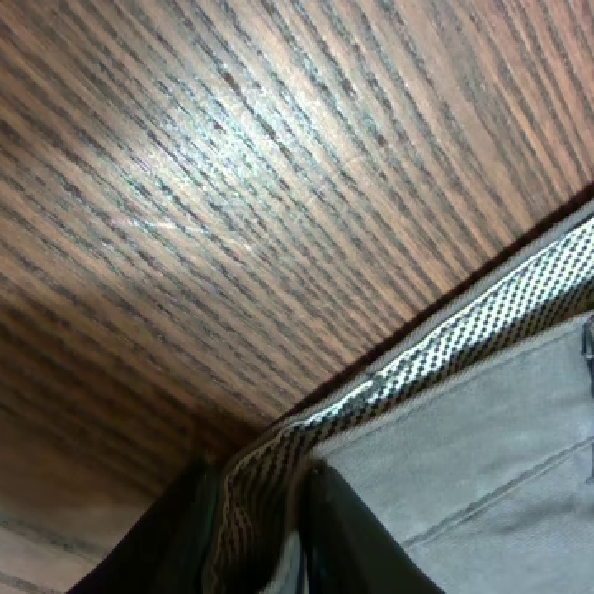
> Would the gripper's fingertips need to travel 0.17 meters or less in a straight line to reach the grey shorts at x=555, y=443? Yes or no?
Yes
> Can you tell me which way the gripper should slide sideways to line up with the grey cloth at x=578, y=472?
right
